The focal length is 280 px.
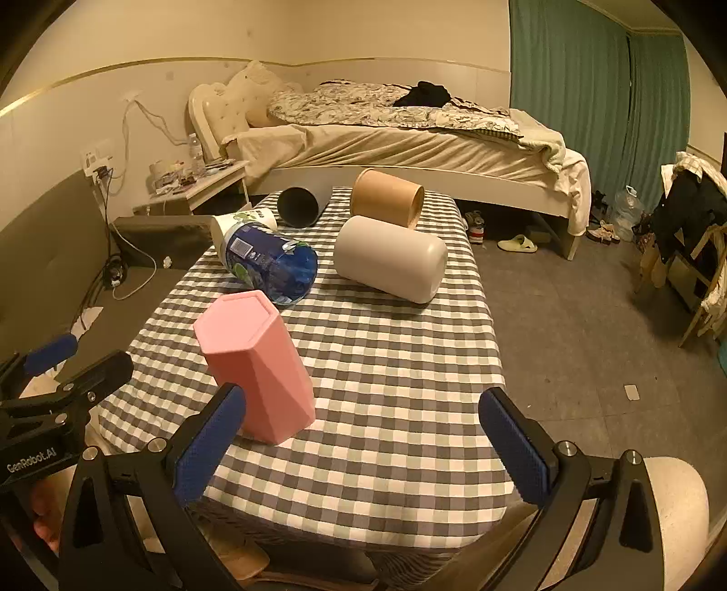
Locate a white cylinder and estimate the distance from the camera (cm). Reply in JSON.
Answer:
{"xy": [391, 259], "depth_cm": 25.5}

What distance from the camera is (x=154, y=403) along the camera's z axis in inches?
7.57

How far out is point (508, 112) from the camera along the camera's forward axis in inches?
59.48

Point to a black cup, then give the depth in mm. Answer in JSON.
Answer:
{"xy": [298, 207], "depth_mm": 410}

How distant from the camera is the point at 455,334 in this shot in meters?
0.251

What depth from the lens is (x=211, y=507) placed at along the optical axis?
0.139 meters

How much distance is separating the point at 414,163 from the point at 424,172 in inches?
2.44

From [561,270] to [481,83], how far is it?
6.460 ft

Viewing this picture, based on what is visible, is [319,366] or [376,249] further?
[376,249]

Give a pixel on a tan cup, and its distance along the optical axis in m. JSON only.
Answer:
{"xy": [386, 198], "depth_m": 0.360}

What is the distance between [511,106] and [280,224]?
9.080ft

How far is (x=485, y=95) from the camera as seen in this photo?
6.185 ft

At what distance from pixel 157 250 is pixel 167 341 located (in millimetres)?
718

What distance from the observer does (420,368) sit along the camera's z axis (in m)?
0.225

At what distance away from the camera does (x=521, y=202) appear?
114.6cm

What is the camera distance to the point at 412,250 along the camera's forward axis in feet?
0.821

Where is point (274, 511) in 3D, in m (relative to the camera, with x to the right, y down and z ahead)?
(-0.057, 0.133, 0.138)

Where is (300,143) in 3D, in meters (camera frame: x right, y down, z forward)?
(-0.308, -0.794, 1.188)

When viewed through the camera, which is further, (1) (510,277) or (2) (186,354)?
(1) (510,277)
